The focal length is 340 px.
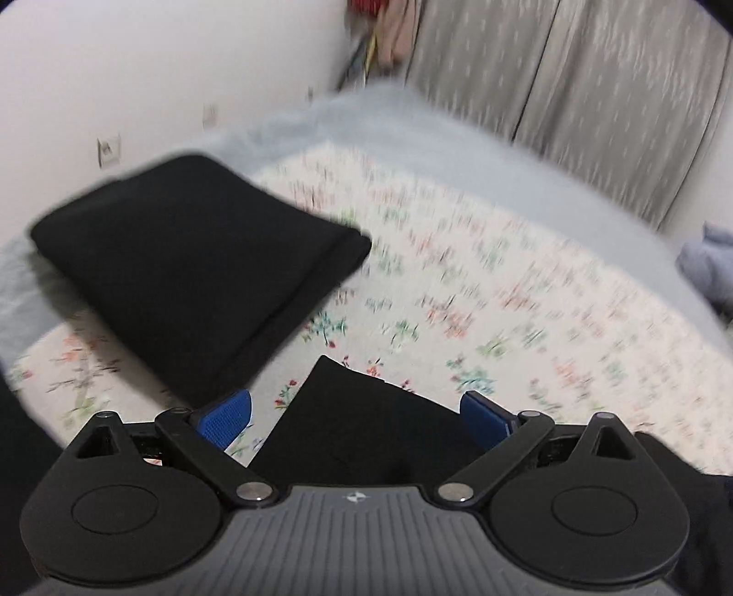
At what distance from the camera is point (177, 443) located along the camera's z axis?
0.074 m

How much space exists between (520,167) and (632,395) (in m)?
0.727

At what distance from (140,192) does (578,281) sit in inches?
21.11

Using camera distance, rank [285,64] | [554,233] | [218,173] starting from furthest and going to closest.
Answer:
1. [285,64]
2. [554,233]
3. [218,173]

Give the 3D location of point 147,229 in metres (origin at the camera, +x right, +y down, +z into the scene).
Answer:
(-0.151, -0.060, 0.207)

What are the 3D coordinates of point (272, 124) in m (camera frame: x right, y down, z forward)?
(-0.161, -0.361, 0.566)

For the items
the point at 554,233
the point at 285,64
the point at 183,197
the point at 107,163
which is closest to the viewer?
the point at 183,197

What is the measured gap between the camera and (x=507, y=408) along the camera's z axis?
24.3 cm

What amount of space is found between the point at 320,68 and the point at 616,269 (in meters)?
1.926

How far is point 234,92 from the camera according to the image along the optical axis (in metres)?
1.196

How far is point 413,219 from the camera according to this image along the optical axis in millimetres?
406

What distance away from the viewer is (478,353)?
0.278 meters

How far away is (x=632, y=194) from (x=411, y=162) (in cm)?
211.6

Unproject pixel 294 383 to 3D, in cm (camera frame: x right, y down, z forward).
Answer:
(-4.2, 4.8, 22.4)

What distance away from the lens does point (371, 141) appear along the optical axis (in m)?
0.621

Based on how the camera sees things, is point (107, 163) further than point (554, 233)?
Yes

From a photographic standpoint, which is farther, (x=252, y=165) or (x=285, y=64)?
(x=285, y=64)

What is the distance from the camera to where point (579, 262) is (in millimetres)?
456

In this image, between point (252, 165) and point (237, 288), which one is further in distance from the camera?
point (252, 165)

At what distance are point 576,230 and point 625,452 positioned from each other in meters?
0.665

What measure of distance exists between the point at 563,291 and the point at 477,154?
52.4 cm

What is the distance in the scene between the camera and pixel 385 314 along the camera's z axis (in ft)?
0.945

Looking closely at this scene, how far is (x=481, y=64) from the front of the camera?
1.574 metres
